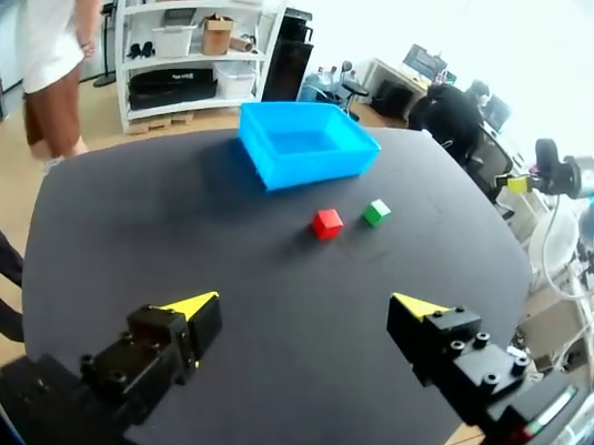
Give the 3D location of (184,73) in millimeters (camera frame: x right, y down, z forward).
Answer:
(-879, -1132, 1383)

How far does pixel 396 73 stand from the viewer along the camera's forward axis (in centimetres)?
200.2

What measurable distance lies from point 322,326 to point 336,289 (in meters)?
0.06

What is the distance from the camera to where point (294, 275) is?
0.29m

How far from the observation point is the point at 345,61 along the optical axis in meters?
1.92

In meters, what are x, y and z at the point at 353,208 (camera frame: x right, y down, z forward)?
(0.096, -0.024, 0.390)

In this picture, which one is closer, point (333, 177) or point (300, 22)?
point (333, 177)

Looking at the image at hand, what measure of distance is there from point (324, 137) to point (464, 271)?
0.42m

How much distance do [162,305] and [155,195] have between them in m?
0.17

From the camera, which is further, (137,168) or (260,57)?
(260,57)

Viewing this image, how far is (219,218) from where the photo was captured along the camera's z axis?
1.019ft

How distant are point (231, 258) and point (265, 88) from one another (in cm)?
192.6

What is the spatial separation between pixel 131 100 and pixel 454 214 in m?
1.96

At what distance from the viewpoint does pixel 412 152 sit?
2.008 feet

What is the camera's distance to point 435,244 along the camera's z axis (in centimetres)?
39.4

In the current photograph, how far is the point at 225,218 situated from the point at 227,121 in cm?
160.1

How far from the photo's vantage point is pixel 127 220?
10.40 inches

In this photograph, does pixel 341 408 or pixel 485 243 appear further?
pixel 485 243

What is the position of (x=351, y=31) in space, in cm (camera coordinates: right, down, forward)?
(55.2, -197.3, 177.5)

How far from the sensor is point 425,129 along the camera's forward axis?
1571 millimetres

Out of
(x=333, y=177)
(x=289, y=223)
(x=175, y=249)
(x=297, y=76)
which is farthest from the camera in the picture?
(x=297, y=76)

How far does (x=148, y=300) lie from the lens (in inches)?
8.53

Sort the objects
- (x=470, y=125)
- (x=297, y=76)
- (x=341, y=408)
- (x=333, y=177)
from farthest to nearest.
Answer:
(x=297, y=76)
(x=470, y=125)
(x=333, y=177)
(x=341, y=408)
